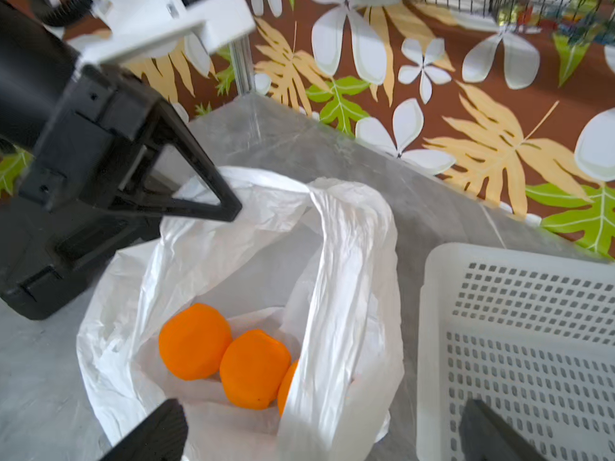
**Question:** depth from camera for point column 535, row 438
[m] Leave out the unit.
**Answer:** 0.300

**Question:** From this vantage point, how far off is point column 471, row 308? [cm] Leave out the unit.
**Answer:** 36.8

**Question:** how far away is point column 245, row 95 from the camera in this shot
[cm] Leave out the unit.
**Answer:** 82.6

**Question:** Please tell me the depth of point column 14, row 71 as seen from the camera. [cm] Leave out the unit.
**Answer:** 15.0

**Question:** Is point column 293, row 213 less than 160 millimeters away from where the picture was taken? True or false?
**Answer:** false

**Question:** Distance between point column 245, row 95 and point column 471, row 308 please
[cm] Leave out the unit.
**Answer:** 71.1

